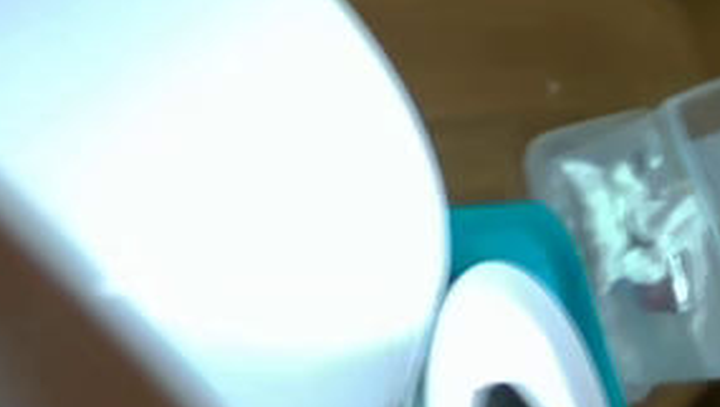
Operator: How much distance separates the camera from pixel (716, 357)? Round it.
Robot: 54 cm.
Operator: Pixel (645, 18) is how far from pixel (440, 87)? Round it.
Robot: 54 cm.
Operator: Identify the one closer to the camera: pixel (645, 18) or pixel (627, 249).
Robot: Pixel (627, 249).
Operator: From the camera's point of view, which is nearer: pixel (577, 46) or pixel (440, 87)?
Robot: Pixel (440, 87).
